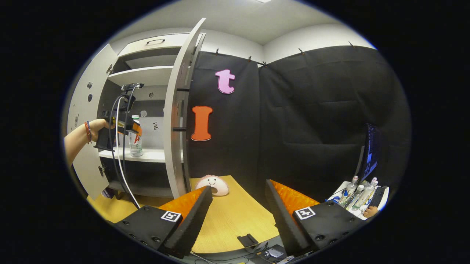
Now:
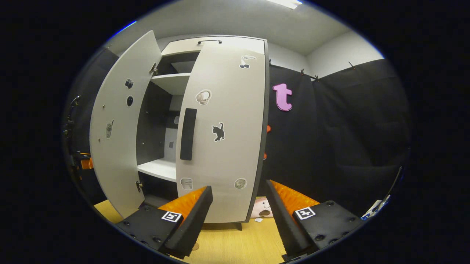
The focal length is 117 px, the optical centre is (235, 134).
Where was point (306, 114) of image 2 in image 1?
[249, 97]
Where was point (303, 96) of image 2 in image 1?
[247, 80]
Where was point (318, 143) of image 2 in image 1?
[262, 123]
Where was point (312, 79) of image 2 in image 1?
[259, 65]
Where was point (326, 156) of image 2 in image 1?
[271, 134]
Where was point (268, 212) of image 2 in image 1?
[215, 188]
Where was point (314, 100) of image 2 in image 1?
[259, 83]
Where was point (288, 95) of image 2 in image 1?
[230, 79]
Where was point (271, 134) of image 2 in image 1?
[212, 115]
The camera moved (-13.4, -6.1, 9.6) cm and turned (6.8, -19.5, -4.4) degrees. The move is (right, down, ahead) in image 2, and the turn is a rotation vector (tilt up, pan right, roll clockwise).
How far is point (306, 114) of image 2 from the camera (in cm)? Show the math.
Match in image 1: (249, 97)
Lens distortion: too large to triangulate
Depth by eye ≈ 93.7 cm
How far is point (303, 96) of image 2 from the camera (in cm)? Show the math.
Match in image 1: (247, 80)
Lens distortion: too large to triangulate
Depth by eye ≈ 95.7 cm
